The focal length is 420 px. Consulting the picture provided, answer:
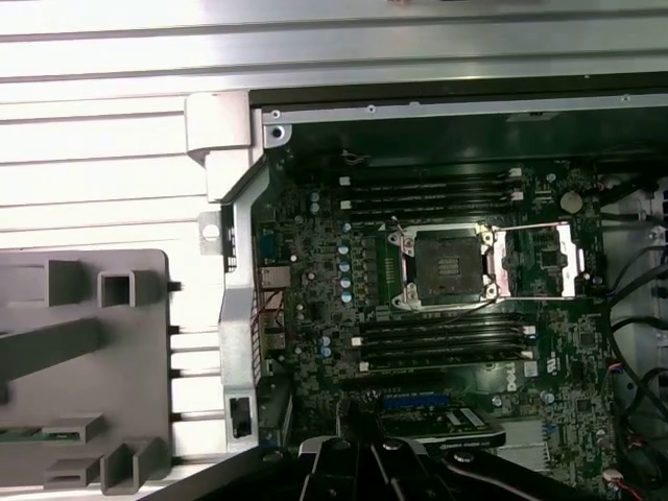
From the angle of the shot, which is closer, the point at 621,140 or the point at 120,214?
the point at 621,140

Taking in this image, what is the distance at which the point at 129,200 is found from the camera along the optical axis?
1.247 feet

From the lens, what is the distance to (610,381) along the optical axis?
0.364m

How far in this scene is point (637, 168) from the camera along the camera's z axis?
38.3 centimetres

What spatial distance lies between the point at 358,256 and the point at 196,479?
28.1cm

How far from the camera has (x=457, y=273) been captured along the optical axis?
0.362 metres

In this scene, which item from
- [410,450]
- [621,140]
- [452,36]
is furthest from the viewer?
[452,36]

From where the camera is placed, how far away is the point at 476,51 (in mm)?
390

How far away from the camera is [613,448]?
0.363 meters

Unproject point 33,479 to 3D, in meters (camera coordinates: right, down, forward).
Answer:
(-0.266, 0.199, 0.364)

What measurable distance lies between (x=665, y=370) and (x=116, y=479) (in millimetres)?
474

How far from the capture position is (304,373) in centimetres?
35.9

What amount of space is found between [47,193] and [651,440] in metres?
0.588

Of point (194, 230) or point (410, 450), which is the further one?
point (194, 230)

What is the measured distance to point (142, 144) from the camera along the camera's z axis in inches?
14.99

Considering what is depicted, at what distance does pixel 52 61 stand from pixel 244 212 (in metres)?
0.307

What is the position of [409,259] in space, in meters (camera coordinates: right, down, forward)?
(0.067, 0.003, 0.362)

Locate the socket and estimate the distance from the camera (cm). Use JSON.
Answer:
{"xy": [446, 267], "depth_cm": 36.2}
